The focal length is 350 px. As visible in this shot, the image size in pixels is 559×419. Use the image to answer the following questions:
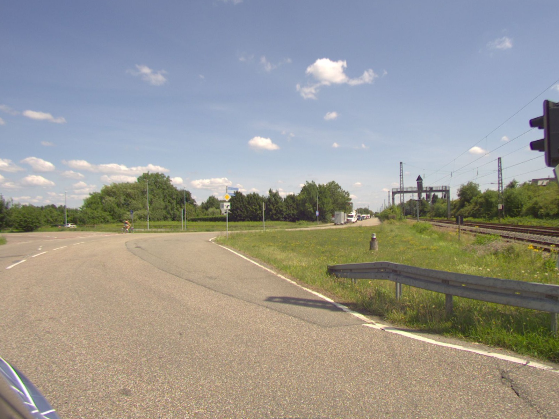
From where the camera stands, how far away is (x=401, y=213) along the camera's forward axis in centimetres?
6055

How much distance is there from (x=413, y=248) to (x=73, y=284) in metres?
16.9

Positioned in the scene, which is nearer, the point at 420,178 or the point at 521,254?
the point at 521,254

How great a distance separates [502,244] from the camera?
1278 centimetres

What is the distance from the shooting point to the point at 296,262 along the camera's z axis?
11896 millimetres

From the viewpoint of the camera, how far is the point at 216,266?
11.0 m

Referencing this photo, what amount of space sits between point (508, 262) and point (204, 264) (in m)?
10.2

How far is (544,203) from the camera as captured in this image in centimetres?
5137

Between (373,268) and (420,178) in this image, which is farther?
(420,178)

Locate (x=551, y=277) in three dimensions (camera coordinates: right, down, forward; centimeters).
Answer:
(570, 138, 702)

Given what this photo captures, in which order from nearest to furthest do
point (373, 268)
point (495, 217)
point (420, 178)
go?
point (373, 268)
point (420, 178)
point (495, 217)

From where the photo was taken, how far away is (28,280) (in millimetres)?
9333

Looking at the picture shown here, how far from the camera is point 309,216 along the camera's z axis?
78.5 metres

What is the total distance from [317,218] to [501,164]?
3667 cm

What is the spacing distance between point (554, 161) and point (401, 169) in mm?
59637

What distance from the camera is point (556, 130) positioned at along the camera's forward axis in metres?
3.93

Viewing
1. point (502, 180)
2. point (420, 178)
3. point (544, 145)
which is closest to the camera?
point (544, 145)

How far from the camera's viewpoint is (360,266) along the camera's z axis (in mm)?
10194

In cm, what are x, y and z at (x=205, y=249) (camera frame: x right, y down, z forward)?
(-377, 197, 1801)

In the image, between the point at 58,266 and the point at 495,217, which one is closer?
the point at 58,266

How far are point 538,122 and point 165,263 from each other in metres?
11.0

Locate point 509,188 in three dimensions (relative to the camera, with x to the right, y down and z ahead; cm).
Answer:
(4739, -424, 6961)

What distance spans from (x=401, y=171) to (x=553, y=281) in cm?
5673
